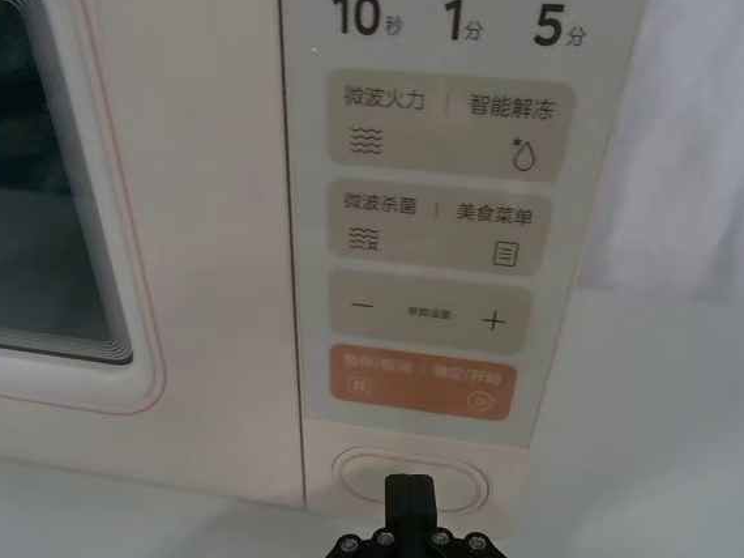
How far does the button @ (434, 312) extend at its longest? About 6 cm.
